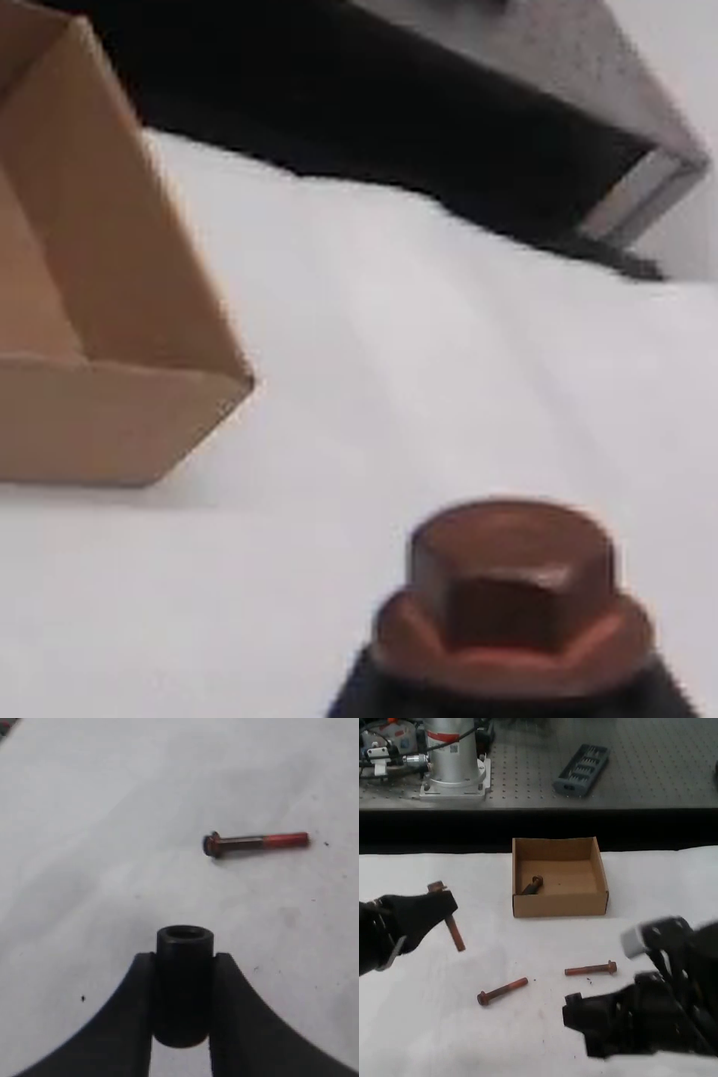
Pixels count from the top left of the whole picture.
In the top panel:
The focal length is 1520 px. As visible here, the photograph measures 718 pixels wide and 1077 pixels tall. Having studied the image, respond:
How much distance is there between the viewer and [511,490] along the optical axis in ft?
1.951

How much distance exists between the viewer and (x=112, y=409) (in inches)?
15.92

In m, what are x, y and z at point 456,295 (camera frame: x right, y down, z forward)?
(0.043, -0.028, 0.673)

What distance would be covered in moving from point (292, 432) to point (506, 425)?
13.7cm

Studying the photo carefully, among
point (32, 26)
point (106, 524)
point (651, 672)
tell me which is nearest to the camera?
point (651, 672)

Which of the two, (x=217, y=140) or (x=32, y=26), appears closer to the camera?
(x=32, y=26)

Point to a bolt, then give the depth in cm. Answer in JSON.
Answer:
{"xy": [511, 595], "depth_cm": 10.3}

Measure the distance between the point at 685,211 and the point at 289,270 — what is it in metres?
0.445

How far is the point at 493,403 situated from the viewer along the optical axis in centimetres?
62.9

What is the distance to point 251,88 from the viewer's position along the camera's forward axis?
2.239 feet

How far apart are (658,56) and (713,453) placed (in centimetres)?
33.0

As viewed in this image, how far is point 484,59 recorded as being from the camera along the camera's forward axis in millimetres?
751

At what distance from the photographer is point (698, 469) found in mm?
736

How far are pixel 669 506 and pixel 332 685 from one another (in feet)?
0.928

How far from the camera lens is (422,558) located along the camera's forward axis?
108mm

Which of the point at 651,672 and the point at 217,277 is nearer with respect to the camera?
the point at 651,672

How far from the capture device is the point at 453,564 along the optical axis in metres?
0.105

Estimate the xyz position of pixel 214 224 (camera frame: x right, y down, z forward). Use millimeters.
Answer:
(-53, -50, 572)
